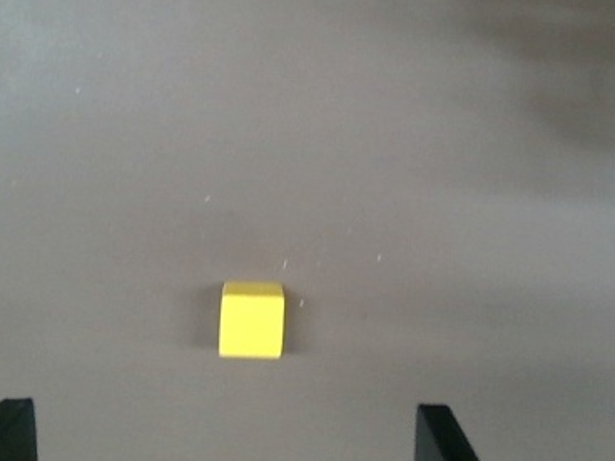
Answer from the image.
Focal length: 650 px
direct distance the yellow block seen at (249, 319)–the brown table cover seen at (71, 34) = 28 cm
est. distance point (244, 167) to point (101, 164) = 12 cm
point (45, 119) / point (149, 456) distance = 31 cm
